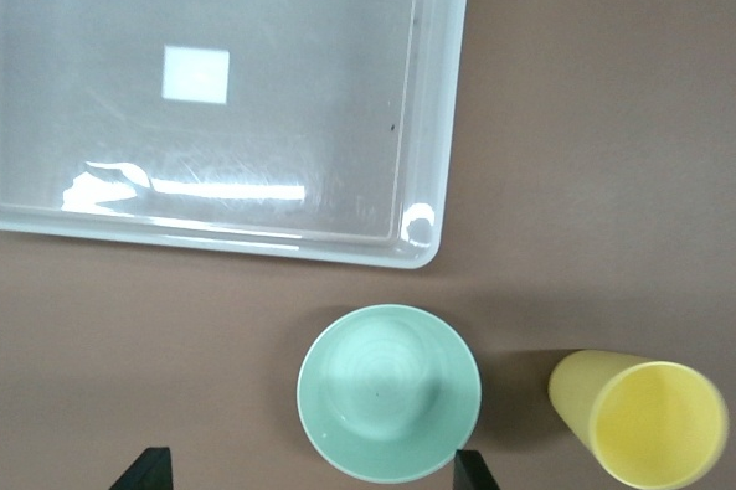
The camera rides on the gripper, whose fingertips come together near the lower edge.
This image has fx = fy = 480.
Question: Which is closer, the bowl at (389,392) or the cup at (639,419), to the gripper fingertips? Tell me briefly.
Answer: the bowl

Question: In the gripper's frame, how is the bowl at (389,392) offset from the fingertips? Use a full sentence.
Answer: The gripper should go 1.7 inches right, 1.0 inches down and 7.6 inches forward.

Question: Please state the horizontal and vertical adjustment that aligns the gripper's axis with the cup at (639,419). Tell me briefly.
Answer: Shift 8.3 inches right and 1.4 inches down.

